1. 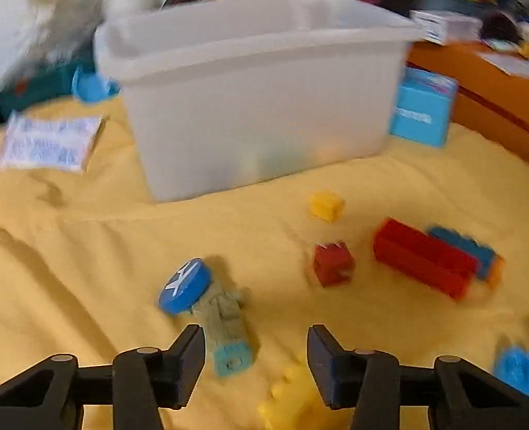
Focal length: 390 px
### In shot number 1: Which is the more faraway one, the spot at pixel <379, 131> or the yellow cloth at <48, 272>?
spot at pixel <379, 131>

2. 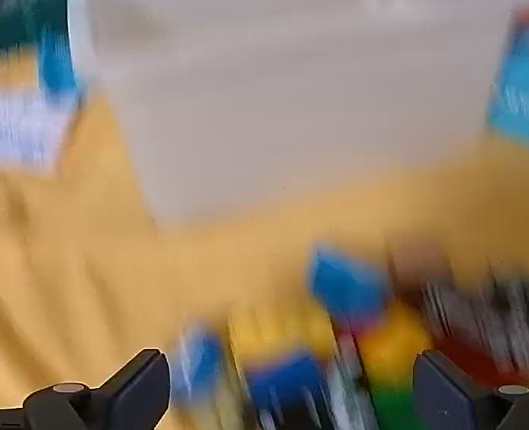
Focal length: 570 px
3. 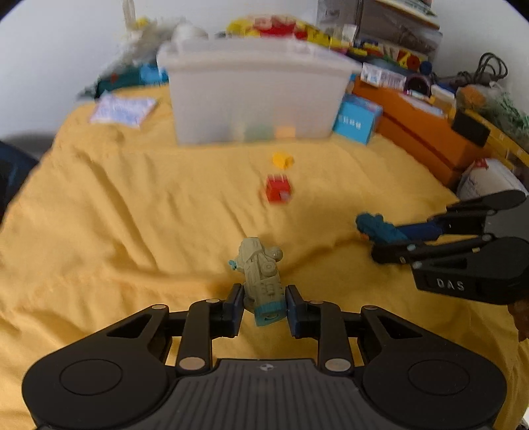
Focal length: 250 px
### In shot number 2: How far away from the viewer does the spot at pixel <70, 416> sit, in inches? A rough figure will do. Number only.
3

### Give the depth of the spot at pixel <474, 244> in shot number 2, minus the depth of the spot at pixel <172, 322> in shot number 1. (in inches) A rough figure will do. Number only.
4

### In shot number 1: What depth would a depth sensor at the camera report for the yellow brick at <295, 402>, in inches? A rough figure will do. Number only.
7

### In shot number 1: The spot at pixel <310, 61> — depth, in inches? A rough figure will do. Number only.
11

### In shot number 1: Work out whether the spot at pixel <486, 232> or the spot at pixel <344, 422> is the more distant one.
spot at pixel <486, 232>

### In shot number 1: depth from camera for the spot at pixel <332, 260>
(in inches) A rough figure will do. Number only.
10

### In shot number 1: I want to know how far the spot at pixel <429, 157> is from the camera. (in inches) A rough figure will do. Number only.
15

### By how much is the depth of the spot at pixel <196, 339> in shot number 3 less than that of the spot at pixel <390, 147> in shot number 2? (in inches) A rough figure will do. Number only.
11

